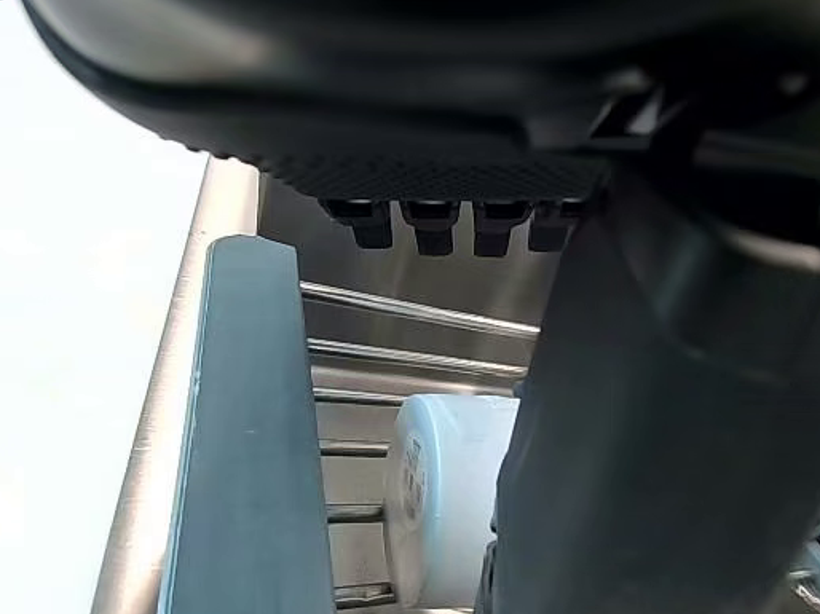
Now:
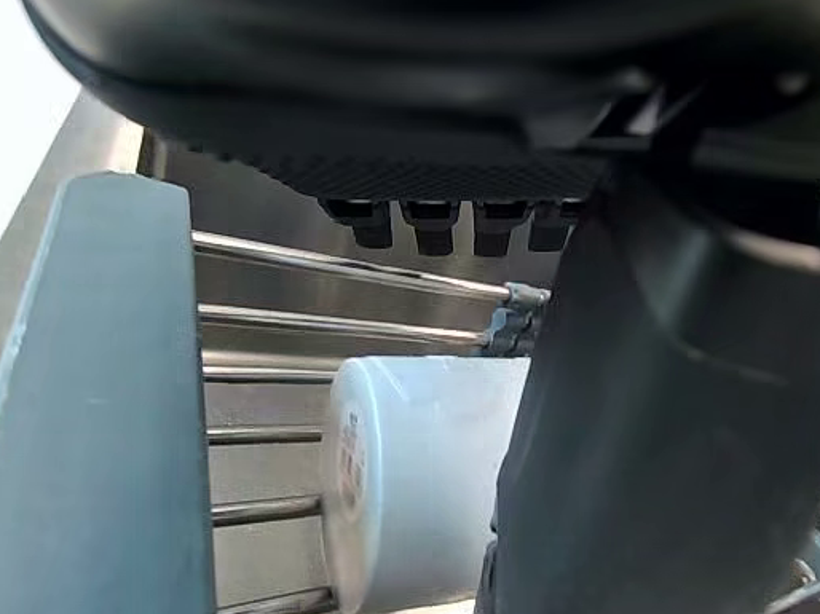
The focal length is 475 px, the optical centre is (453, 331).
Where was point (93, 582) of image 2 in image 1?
[260, 559]
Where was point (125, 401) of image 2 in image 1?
[267, 431]
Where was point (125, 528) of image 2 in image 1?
[275, 524]
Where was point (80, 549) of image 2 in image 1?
[250, 536]
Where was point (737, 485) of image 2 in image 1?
on the gripper
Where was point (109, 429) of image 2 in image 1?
[259, 452]
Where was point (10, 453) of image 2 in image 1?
[203, 467]
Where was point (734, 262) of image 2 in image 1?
on the gripper
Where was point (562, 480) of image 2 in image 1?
on the gripper
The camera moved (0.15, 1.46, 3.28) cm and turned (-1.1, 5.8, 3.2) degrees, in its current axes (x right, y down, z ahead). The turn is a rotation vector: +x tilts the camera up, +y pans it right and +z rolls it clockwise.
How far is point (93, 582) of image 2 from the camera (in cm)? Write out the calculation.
Same point in image 1: (260, 559)
Lens distortion: small
With the camera's turn undone = (260, 559) rotated by (1.1, -5.8, -3.2) degrees = (217, 570)
Shift in x = 217 - 93 = 124 px
Pixels from centre = 217 - 453 = -236 px
Depth = (focal length * move right - pixels from centre * move ahead) / shift = (475 * 0.15 - (-236) * 3.28) / 124 = (71.25 - (-774.08)) / 124 = 845.33 / 124 = 6.8 cm
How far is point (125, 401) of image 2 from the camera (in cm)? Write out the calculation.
Same point in image 1: (267, 431)
Lens distortion: small
With the camera's turn undone = (267, 431) rotated by (1.1, -5.8, -3.2) degrees = (216, 438)
Shift in x = 216 - 125 = 91 px
Pixels from centre = 216 - 453 = -237 px
Depth = (focal length * move right - pixels from centre * move ahead) / shift = (475 * 0.15 - (-237) * 3.28) / 91 = (71.25 - (-777.36)) / 91 = 848.61 / 91 = 9.3 cm
